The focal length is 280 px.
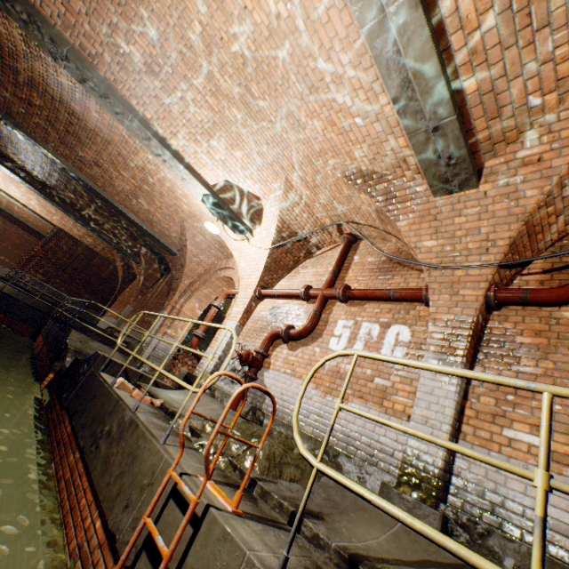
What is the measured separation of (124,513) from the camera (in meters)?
2.42

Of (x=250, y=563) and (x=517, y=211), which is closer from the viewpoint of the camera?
(x=250, y=563)

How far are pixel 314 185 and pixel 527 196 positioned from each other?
11.0 feet

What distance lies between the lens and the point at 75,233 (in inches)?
656

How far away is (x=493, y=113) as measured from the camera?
3.20m

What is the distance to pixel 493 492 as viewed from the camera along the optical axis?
2775 millimetres

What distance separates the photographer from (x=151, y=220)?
10117 mm

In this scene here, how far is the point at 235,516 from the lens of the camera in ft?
6.45

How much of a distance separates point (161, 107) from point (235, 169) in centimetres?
171

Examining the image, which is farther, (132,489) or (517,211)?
(517,211)

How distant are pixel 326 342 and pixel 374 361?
1.04 meters

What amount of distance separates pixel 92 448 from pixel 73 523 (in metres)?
0.74

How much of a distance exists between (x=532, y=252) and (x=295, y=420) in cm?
398

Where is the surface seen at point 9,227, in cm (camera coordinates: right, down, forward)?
(-2160, -450, 2233)

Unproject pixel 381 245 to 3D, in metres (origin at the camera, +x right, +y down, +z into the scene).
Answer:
(2.00, -0.80, 5.86)

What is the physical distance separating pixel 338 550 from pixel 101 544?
6.68 ft

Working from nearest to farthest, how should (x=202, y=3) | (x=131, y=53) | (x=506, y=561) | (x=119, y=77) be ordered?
(x=506, y=561), (x=202, y=3), (x=131, y=53), (x=119, y=77)

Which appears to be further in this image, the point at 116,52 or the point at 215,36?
the point at 116,52

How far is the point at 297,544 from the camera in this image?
2049mm

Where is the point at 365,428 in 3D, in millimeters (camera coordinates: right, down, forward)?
(1111, 1974, 3887)

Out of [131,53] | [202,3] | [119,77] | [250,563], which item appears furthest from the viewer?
[119,77]

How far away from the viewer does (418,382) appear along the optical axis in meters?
3.82

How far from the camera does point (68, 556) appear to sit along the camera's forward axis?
265 centimetres
